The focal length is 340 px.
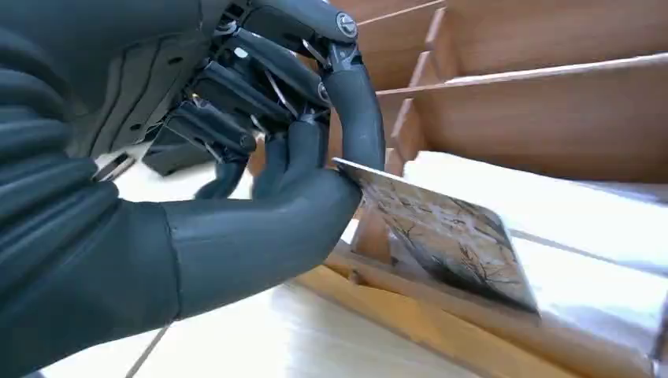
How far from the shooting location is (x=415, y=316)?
0.592 feet

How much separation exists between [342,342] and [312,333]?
2.1cm

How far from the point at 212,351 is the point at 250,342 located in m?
0.028

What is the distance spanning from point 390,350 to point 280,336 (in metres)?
0.070

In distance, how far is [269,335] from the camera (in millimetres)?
210

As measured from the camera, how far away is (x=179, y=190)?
1.435 ft

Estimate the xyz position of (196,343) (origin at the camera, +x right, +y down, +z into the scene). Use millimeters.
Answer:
(-91, 103, 229)

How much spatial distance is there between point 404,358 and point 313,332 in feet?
0.185

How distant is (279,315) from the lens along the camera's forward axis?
0.717ft

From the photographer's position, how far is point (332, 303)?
209 mm

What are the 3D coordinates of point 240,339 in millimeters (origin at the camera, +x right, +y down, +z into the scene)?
(-58, 94, 217)

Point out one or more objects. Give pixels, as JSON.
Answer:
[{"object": "card", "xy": [445, 236]}]

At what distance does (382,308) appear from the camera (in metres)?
0.191

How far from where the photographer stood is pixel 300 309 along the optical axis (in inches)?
8.48

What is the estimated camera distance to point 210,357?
0.216 m
